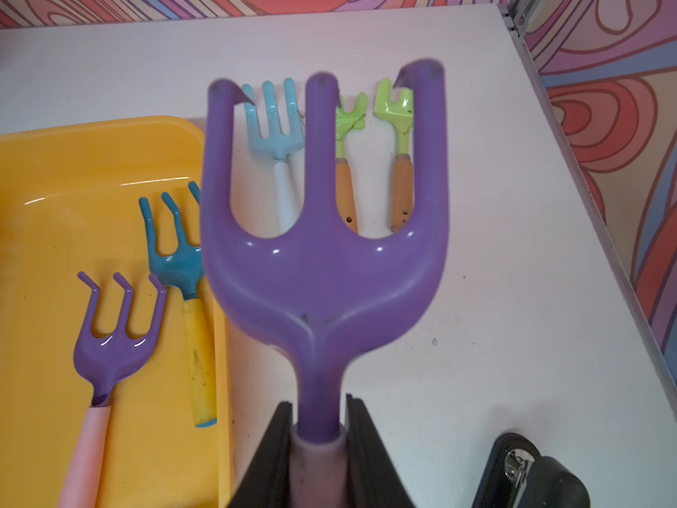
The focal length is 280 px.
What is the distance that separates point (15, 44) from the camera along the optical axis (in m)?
0.367

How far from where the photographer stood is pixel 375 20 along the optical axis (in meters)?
0.449

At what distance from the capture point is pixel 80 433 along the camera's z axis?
0.738 ft

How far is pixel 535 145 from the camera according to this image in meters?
0.390

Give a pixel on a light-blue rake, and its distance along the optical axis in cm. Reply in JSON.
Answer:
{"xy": [276, 132], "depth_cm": 34.1}

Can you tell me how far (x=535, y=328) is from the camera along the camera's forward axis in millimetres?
303

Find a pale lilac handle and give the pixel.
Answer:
[319, 473]

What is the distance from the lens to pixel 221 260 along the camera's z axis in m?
0.077

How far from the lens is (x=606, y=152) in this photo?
37.1 cm

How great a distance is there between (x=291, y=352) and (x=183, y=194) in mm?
298

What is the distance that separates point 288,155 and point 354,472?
1.048 feet

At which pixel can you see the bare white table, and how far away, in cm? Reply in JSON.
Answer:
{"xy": [502, 308], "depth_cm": 30.7}

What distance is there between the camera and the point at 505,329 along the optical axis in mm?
300

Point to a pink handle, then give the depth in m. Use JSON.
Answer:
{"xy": [86, 457], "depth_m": 0.220}

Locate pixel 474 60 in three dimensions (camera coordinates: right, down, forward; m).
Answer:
(0.202, -0.271, 0.437)

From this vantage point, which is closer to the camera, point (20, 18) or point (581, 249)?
point (581, 249)

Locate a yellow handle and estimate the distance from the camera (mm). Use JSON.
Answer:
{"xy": [200, 364], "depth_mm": 244}

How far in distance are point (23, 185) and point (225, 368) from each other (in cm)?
29.5

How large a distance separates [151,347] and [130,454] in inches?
3.20

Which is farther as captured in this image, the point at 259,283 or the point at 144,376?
the point at 144,376

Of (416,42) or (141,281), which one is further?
(416,42)

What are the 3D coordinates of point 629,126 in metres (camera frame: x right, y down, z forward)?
(0.338, -0.138, 0.347)
